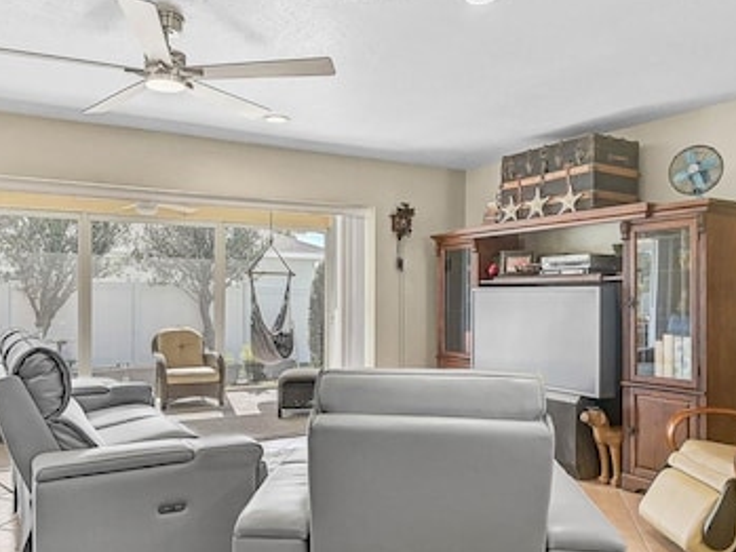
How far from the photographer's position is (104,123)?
14.6ft

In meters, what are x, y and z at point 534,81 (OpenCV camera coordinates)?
(0.89, -1.04, 3.61)

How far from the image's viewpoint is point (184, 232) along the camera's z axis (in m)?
6.04

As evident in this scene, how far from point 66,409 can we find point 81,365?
256 cm

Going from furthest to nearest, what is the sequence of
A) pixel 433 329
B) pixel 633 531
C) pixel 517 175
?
pixel 433 329 → pixel 517 175 → pixel 633 531

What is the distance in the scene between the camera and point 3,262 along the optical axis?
17.1ft

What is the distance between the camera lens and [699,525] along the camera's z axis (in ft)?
9.03

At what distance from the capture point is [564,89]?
3.76 meters

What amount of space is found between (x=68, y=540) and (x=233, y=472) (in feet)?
1.95

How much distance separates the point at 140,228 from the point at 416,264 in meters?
2.44

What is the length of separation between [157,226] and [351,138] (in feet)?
6.72

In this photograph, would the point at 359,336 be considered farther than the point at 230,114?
Yes

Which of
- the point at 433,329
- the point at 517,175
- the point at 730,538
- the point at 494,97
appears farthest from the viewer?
the point at 433,329

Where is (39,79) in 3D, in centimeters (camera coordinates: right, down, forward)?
(-178, -106, 354)

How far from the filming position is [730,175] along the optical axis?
13.1 ft

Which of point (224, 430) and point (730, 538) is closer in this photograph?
point (730, 538)

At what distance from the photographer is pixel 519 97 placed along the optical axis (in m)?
3.90

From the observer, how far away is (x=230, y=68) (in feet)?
8.39

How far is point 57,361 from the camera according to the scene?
2377 mm

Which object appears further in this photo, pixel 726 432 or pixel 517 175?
pixel 517 175

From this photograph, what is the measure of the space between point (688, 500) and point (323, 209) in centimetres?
341

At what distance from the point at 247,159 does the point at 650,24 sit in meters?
3.02

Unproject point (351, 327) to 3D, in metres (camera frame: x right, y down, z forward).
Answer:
(-0.15, 0.45, 5.62)
